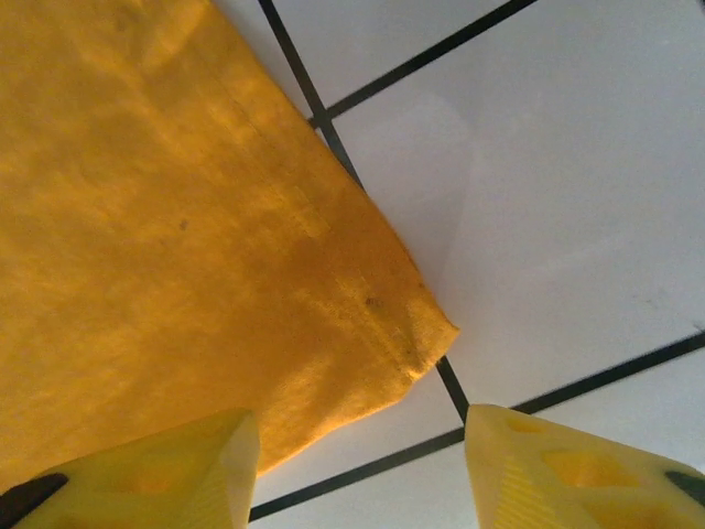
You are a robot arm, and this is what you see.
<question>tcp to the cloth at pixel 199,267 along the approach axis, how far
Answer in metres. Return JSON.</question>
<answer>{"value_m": 0.056}</answer>
